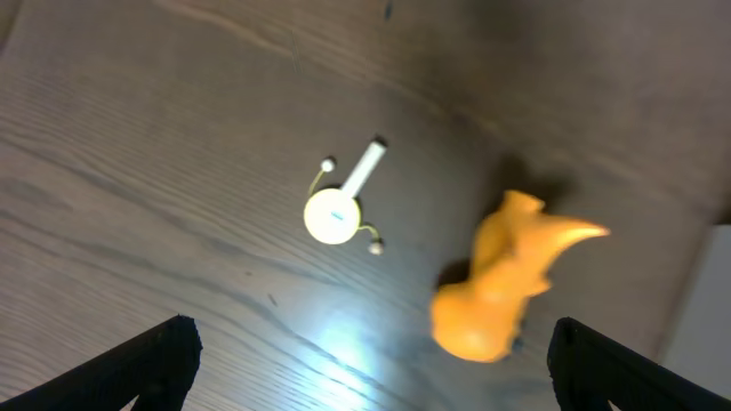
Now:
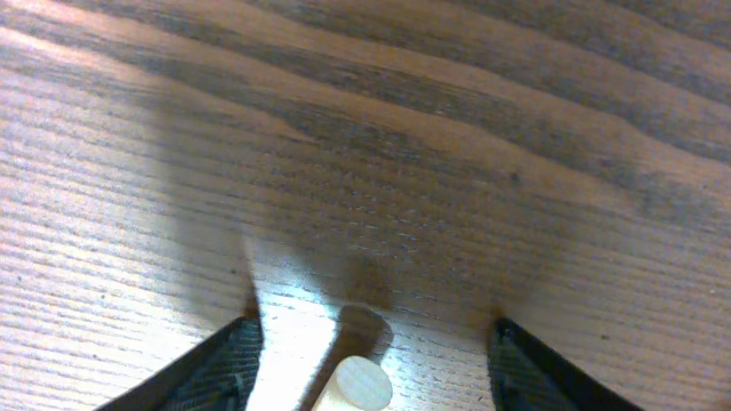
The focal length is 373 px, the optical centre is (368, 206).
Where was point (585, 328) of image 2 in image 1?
[440, 152]
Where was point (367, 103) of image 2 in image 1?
[388, 82]
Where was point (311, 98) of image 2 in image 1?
[376, 80]
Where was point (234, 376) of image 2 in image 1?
on the gripper
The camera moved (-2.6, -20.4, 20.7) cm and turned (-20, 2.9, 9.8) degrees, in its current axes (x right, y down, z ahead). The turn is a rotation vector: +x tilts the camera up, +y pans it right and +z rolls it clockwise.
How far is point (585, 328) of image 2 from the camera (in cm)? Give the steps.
In image 1: (440, 152)
Lens distortion: small
Corrected for the turn = (440, 152) rotated by (20, -2.9, -9.8) degrees = (405, -5)
Disparity in y = -5 - 328 = -333 px
Pixels from centre = -5 - 206 = -211 px
Depth = (focal length * move down - pixels from centre * move ahead) / disparity = (373 * (-20.4) - (-211) * 20.7) / (-333) = (-7609.2 - (-4367.7)) / (-333) = -3241.5 / (-333) = 9.7 cm
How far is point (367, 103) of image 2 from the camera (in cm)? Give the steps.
In image 1: (388, 82)
Lens distortion: small
Corrected for the turn = (388, 82) rotated by (20, -2.9, -9.8) degrees = (332, -89)
Disparity in y = -89 - 103 = -192 px
Pixels from centre = -89 - 206 = -295 px
Depth = (focal length * move down - pixels from centre * move ahead) / disparity = (373 * (-20.4) - (-295) * 20.7) / (-192) = (-7609.2 - (-6106.5)) / (-192) = -1502.7 / (-192) = 7.8 cm
